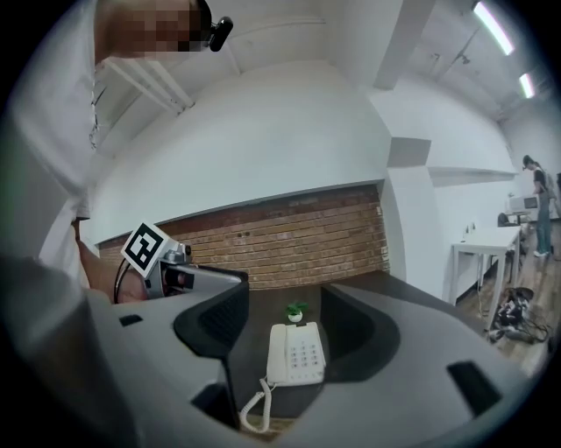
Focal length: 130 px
Q: Roughly how far is the surface at x=332, y=273 from the surface at x=266, y=274 in the actual scene? Spell it out.
A: Forty-nine centimetres
Q: What's the spatial distance between the surface at x=258, y=237 and the surface at x=293, y=191? Spell it out.
A: Forty-four centimetres
Q: How far off is the surface at x=258, y=237 from whoever took this picture? Spell it out.
A: One hundred centimetres
Q: How much farther away does the surface at x=219, y=265 sit than the surface at x=293, y=191? Spell it out.
A: Eighteen centimetres
Q: what's the real distance the surface at x=370, y=286 to the surface at x=279, y=281
Spell it out.
A: Sixty-two centimetres
Q: Is the surface at x=370, y=286 nearer the camera than the surface at x=279, y=281, or is it the reverse?
A: The surface at x=370, y=286
Q: Quick one: depth of the surface at x=266, y=274? Spell it out.
A: Ninety-six centimetres
